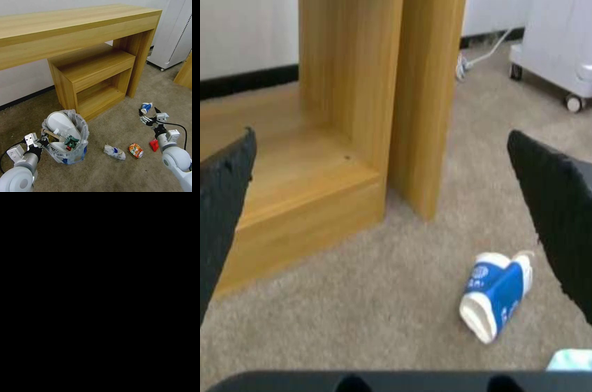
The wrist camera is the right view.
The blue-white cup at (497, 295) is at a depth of 0.51 m.
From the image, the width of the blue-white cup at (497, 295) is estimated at 0.09 m.
